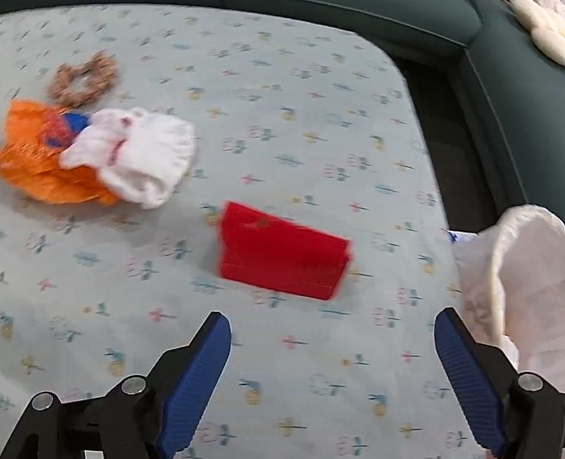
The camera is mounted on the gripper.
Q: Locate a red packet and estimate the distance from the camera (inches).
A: [281, 257], 9.6 inches
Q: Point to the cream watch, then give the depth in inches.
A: I can't spot any cream watch.
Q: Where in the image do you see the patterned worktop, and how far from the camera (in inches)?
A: [272, 125], 13.0 inches
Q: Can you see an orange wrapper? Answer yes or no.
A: Yes
